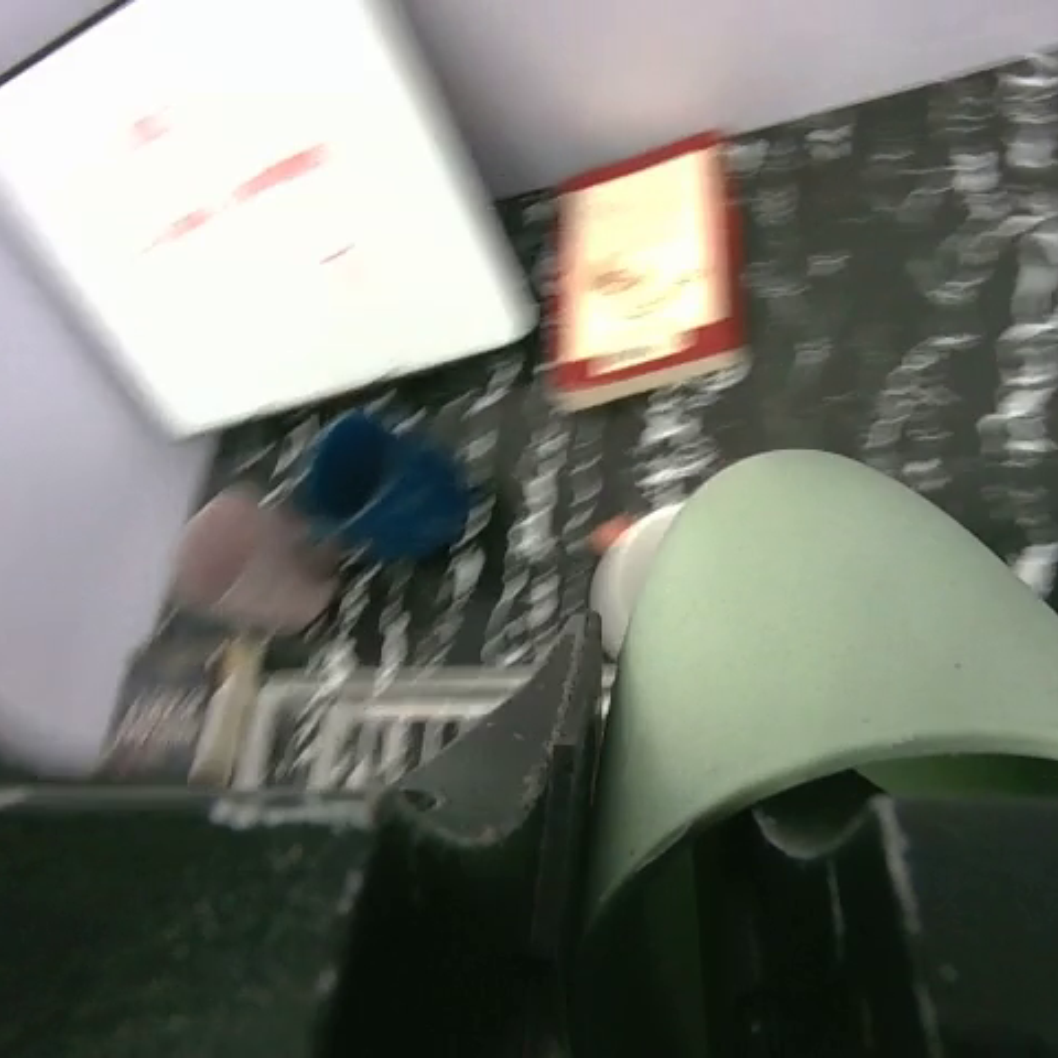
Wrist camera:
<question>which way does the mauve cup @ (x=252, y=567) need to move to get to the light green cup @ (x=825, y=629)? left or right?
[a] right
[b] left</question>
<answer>[a] right</answer>
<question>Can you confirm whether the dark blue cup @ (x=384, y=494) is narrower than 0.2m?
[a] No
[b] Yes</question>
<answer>[b] Yes</answer>
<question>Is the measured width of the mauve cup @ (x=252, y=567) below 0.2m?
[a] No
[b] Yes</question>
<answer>[b] Yes</answer>
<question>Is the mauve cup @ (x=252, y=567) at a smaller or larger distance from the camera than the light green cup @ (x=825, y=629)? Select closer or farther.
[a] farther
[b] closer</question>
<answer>[a] farther</answer>
